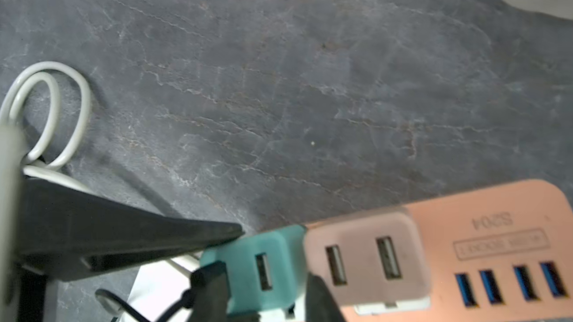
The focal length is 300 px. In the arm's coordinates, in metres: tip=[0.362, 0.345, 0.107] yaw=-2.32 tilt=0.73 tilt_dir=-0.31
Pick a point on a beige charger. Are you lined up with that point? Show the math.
Beige charger: pixel (366, 261)
Going straight down, the gripper lands at: (284, 275)
Gap right in the picture ≈ 0.029 m
Gap up in the picture ≈ 0.007 m
Picture right, in the arm's axes = (cos(yaw), sin(yaw)) = (cos(-2.32), sin(-2.32)) = (-0.681, -0.732)
Picture up, in the arm's axes = (-sin(yaw), cos(yaw)) = (0.732, -0.681)
Move = gap right × picture right + gap up × picture up = 0.029 × (-0.681, -0.732) + 0.007 × (0.732, -0.681) = (-0.015, -0.026) m
Target = tip + move = (0.362, 0.345) + (-0.015, -0.026) = (0.347, 0.319) m
Length of the move = √((-0.015)² + (-0.026)²) = 0.030 m
Lined up (within 0.02 m)? 0.030 ≥ 0.02, so no
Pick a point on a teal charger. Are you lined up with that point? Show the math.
Teal charger: pixel (254, 271)
Going straight down, the gripper lands at: (284, 275)
Gap right in the picture ≈ -0.012 m
Gap up in the picture ≈ 0.000 m
Picture right, in the arm's axes = (cos(yaw), sin(yaw)) = (cos(-2.32), sin(-2.32)) = (-0.681, -0.732)
Picture up, in the arm's axes = (-sin(yaw), cos(yaw)) = (0.732, -0.681)
Move = gap right × picture right + gap up × picture up = -0.012 × (-0.681, -0.732) + 0.000 × (0.732, -0.681) = (0.008, 0.009) m
Target = tip + move = (0.362, 0.345) + (0.008, 0.009) = (0.370, 0.354) m
Length of the move = √(0.008² + 0.009²) = 0.012 m
Lined up (within 0.02 m)? 0.012 < 0.02, so yes
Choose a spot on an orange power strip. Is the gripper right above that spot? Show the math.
Orange power strip: pixel (493, 257)
Going straight down, the gripper lands at: (284, 275)
Gap right in the picture ≈ 0.078 m
Gap up in the picture ≈ 0.003 m
Picture right, in the arm's axes = (cos(yaw), sin(yaw)) = (cos(-2.32), sin(-2.32)) = (-0.681, -0.732)
Picture up, in the arm's axes = (-sin(yaw), cos(yaw)) = (0.732, -0.681)
Move = gap right × picture right + gap up × picture up = 0.078 × (-0.681, -0.732) + 0.003 × (0.732, -0.681) = (-0.051, -0.059) m
Target = tip + move = (0.362, 0.345) + (-0.051, -0.059) = (0.311, 0.286) m
Length of the move = √((-0.051)² + (-0.059)²) = 0.078 m
Lined up (within 0.02 m)? 0.078 ≥ 0.02, so no
